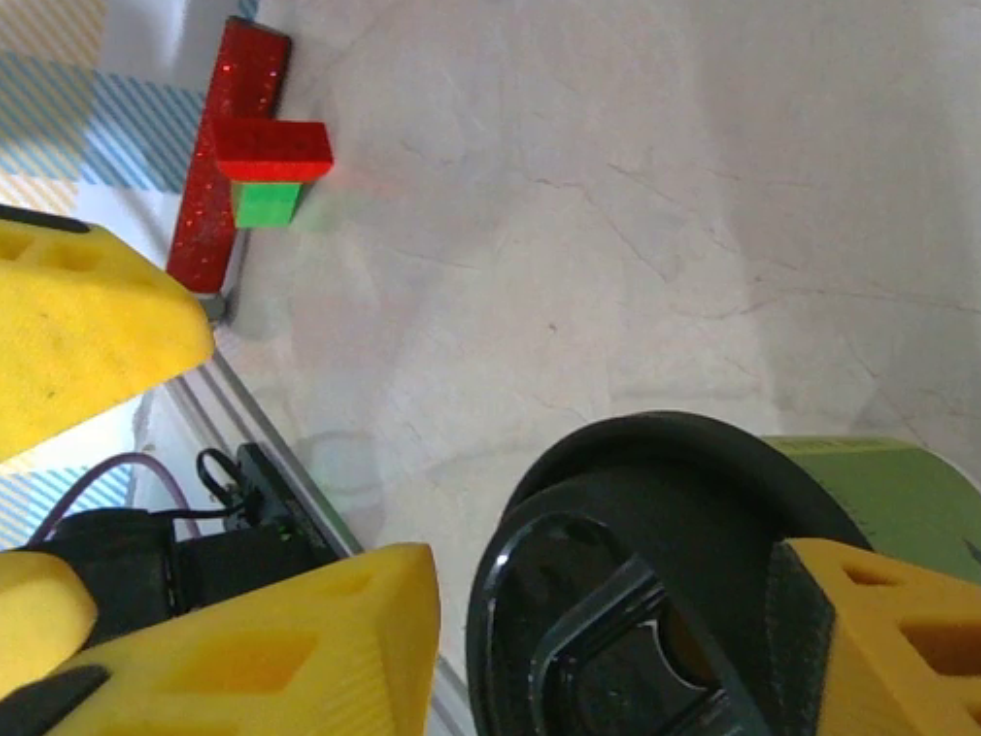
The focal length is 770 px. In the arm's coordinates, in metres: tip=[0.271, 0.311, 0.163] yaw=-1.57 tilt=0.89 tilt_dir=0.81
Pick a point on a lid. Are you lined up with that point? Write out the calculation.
Lid: pixel (642, 602)
Going straight down, the gripper lands at: (703, 554)
Gap right in the image ≈ -0.013 m
Gap up in the image ≈ -0.010 m
Image right, in the arm's axes = (cos(yaw), sin(yaw)) = (cos(-1.57), sin(-1.57)) = (0.001, -1.000)
Image up, in the arm's axes = (-sin(yaw), cos(yaw)) = (1.000, 0.001)
Move = gap right × image right + gap up × image up = -0.013 × (0.001, -1.000) + (-0.010) × (1.000, 0.001) = (-0.010, 0.013) m
Target = tip + move = (0.271, 0.311) + (-0.010, 0.013) = (0.261, 0.324) m
Length of the move = √((-0.010)² + 0.013²) = 0.016 m
Lined up (within 0.02 m)? 0.016 < 0.02, so yes
